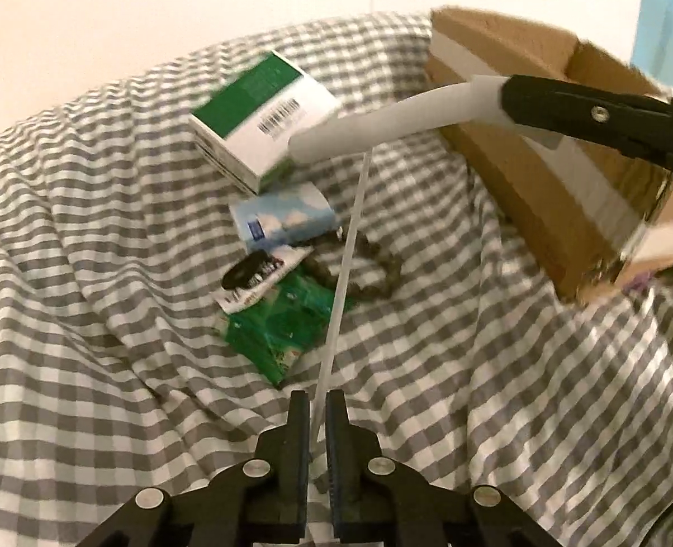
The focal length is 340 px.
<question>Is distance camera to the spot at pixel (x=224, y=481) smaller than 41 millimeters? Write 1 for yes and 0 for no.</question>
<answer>0</answer>
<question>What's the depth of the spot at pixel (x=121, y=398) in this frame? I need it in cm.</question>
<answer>Close to 13.7 centimeters.</answer>
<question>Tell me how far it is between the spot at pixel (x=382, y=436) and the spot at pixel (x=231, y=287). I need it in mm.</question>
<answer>Around 120 millimeters.</answer>
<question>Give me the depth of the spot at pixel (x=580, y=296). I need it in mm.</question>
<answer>Estimated at 192 millimeters.</answer>
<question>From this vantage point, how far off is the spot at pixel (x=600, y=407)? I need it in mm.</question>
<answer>145 millimeters or so.</answer>
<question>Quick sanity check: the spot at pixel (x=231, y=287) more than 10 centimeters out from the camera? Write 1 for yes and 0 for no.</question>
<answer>1</answer>
